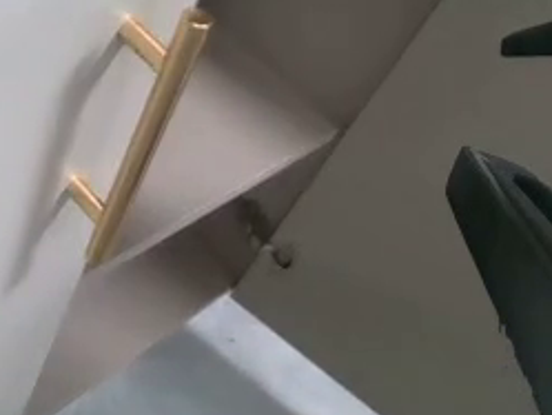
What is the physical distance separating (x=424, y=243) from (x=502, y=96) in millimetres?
170

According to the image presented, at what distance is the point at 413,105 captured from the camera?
702 mm

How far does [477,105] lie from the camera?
66.2cm

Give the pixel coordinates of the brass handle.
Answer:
(147, 134)

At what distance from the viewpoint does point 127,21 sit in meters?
0.33

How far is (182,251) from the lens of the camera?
32.79 inches

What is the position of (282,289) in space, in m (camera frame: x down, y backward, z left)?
(0.100, -0.895, -0.005)

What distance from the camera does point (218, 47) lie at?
0.71 meters

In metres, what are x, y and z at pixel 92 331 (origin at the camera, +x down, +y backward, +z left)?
(0.125, -0.705, 0.185)

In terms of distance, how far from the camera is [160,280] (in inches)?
31.03

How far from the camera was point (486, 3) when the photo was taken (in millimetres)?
629

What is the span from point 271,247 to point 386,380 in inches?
7.86

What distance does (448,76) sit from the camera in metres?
0.67

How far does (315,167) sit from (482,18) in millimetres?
233

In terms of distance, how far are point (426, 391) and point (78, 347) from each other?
1.277ft
